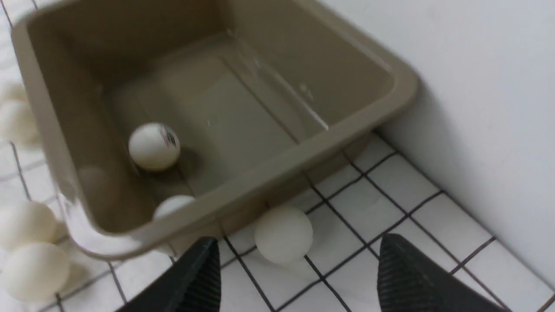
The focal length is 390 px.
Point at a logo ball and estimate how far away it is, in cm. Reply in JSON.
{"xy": [153, 146], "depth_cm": 31.6}
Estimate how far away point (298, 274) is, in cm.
27.7
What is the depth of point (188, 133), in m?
0.370
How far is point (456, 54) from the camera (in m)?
0.228
